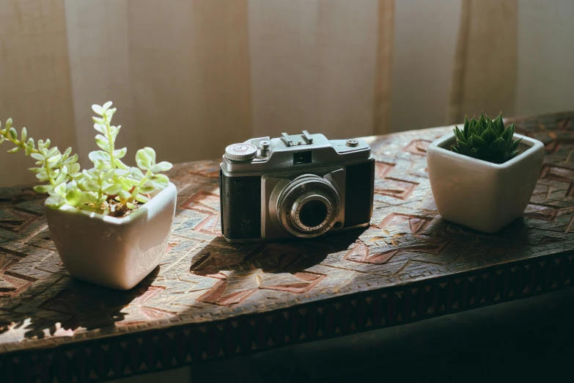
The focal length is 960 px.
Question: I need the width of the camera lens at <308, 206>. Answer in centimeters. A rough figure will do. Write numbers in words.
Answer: Five centimetres

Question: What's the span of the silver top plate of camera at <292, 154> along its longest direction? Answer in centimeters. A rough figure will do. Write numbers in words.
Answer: Twelve centimetres

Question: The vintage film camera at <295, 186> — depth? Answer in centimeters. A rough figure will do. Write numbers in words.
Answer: Seventy-four centimetres

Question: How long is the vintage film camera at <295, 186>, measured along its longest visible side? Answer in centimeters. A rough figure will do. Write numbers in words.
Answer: Twelve centimetres

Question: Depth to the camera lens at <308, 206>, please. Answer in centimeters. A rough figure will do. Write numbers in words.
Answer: Seventy-five centimetres

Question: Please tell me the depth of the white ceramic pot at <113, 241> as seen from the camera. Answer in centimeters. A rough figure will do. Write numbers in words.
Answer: Sixty-eight centimetres

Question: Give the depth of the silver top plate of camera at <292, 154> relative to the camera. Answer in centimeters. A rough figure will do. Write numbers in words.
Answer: Seventy-five centimetres

